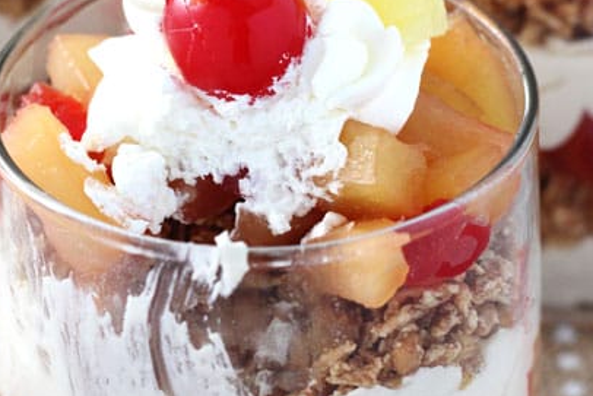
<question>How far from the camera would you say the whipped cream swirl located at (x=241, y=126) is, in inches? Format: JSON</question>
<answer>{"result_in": 15.7}</answer>
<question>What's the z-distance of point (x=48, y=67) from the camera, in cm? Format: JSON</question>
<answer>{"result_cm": 43.5}</answer>
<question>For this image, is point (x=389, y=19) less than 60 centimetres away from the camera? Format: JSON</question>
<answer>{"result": true}</answer>
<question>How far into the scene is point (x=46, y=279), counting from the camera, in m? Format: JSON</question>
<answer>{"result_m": 0.402}</answer>
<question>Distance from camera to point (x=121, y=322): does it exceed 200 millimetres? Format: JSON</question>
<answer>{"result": true}</answer>
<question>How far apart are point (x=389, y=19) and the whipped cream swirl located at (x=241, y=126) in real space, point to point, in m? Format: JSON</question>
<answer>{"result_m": 0.030}</answer>
